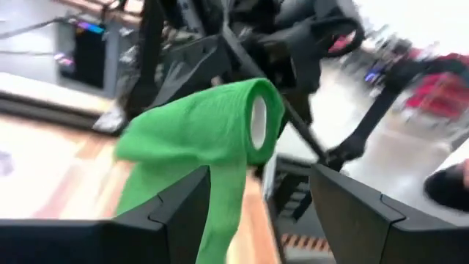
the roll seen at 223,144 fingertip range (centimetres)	2.6
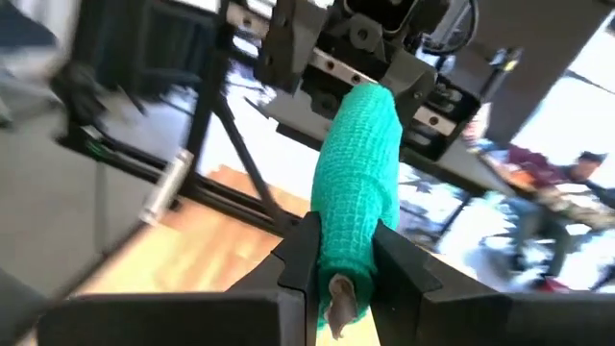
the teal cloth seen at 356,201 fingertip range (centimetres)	1.9
